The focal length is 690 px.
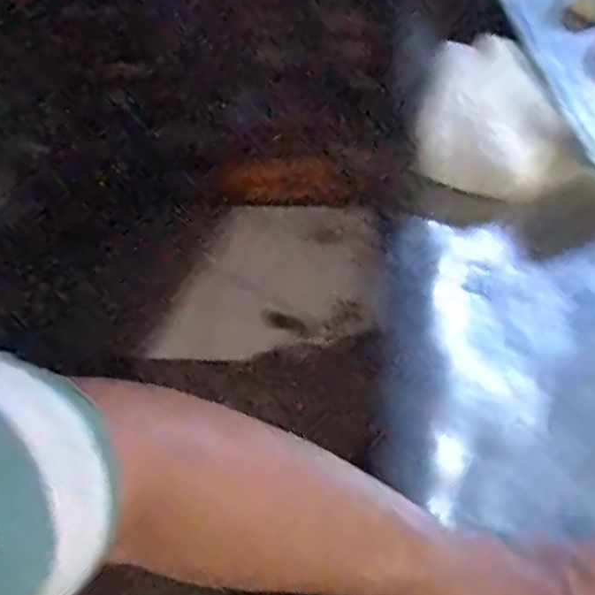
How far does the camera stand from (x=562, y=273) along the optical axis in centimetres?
55.8

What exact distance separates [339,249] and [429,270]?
0.080m

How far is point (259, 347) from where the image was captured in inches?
23.76

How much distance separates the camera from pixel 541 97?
21.85 inches

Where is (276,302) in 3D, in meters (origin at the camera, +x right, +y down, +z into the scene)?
(-0.017, 0.005, 0.604)

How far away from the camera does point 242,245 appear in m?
0.613

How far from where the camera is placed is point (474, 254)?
574 mm

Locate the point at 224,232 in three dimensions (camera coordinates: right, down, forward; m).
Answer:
(-0.062, -0.057, 0.615)

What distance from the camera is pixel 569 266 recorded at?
21.99 inches

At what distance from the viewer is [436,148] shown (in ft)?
1.887

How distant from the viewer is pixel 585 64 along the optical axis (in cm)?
58.2

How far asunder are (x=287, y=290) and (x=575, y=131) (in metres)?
0.276

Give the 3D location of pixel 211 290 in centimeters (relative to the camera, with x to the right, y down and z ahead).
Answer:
(-7.3, -0.6, 61.5)

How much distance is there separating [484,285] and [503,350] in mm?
59

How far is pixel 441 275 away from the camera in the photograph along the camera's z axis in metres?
0.574
